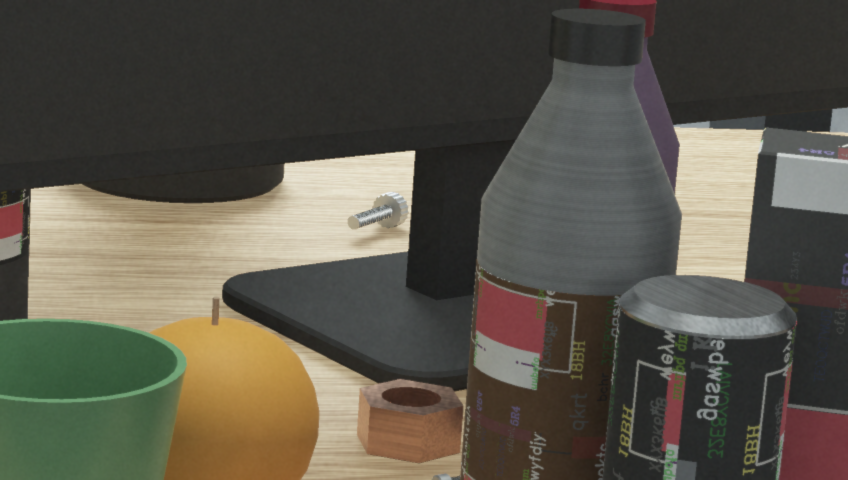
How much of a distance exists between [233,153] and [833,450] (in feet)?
1.19

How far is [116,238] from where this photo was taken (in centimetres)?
120.0

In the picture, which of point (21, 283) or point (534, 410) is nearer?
point (534, 410)

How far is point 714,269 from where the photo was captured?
122.2 cm

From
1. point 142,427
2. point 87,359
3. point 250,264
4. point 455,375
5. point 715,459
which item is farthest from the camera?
point 250,264

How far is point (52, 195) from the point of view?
50.33 inches

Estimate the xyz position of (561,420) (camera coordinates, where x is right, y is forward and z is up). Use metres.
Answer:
(0.044, 0.726, -0.057)

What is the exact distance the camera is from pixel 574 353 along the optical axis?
2.361 ft

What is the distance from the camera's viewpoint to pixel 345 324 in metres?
1.05

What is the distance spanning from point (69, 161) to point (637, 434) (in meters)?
0.35

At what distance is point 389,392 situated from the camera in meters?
0.93

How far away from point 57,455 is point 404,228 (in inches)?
22.55

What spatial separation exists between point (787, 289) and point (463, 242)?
1.318ft

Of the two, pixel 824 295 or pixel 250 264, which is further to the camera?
pixel 250 264

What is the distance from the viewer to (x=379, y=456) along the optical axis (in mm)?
912

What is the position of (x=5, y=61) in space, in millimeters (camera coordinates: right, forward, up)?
(-168, 913, 71)

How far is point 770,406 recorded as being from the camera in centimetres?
67.0
